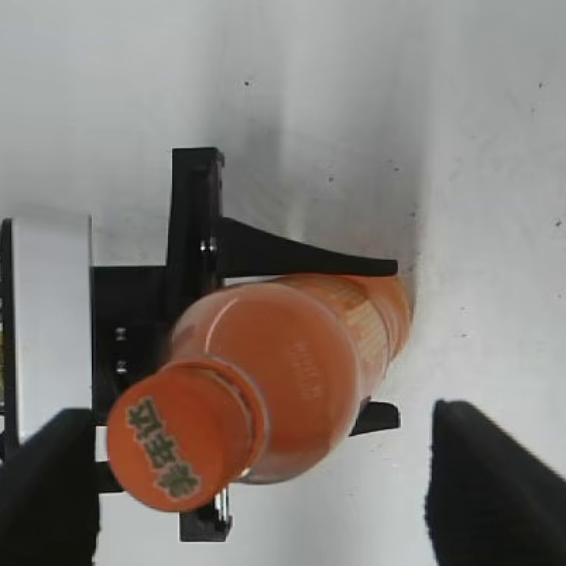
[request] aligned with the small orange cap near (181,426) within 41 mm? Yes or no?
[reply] yes
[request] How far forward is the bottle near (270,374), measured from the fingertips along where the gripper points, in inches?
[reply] 1.9 in
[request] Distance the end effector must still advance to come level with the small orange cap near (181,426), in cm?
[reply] 1.9 cm
